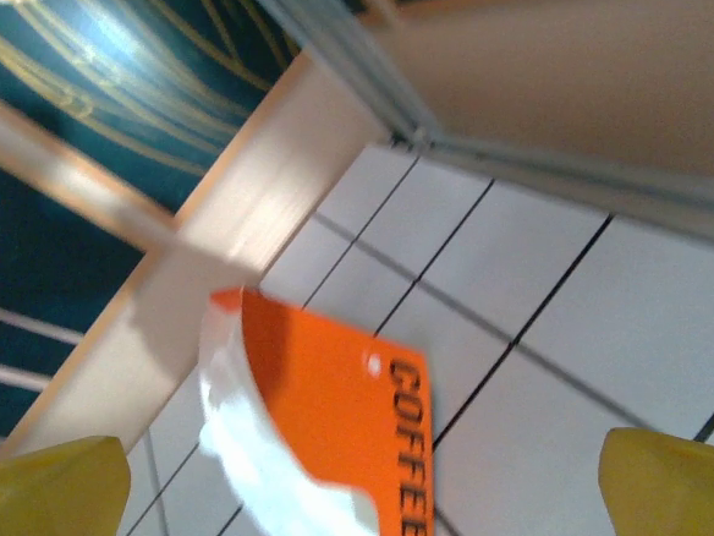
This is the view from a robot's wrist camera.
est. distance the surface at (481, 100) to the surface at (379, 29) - 11.4 cm
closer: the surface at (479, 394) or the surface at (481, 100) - the surface at (479, 394)
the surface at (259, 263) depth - 52.5 cm
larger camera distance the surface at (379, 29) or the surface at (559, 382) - the surface at (379, 29)
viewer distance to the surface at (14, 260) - 41.7 cm
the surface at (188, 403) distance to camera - 48.6 cm
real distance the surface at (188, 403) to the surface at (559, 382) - 37.2 cm
